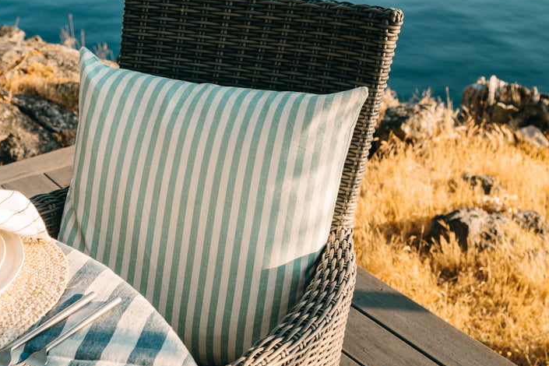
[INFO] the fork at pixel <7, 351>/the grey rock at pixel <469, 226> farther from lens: grey rock
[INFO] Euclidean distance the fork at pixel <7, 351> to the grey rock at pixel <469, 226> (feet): 6
